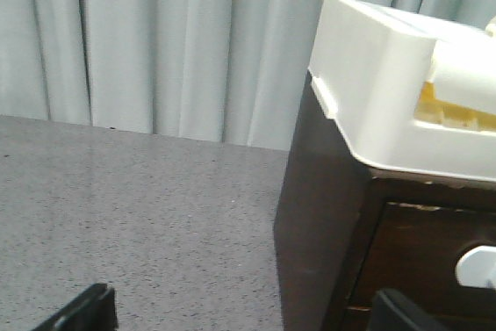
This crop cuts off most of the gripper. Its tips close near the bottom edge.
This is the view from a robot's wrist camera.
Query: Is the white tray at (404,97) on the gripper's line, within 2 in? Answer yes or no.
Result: No.
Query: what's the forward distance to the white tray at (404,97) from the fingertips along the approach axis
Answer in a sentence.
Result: The fingertips would come level with the white tray at (404,97) after a forward move of 135 mm.
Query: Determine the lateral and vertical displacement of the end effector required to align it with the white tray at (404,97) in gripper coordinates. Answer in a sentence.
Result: In the gripper's frame, pointing the fingers straight at the white tray at (404,97) calls for a shift of 86 mm to the right and 38 mm up.
